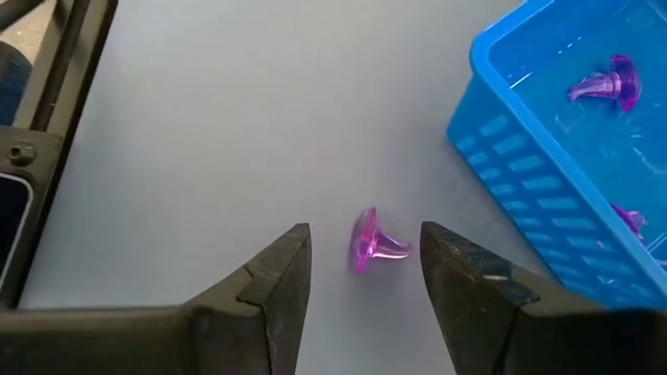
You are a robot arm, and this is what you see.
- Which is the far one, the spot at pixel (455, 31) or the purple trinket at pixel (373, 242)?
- The spot at pixel (455, 31)
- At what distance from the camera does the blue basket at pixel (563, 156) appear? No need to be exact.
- 79 millimeters
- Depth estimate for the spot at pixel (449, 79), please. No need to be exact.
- 146 millimeters
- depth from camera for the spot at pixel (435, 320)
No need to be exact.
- 127 millimeters
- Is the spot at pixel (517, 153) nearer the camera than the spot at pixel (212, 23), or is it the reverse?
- The spot at pixel (517, 153)
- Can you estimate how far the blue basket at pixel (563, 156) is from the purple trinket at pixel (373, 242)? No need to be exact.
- 69 millimeters
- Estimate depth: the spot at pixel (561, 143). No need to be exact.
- 141 millimeters
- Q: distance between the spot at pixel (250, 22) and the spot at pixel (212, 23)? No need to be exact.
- 16 millimeters
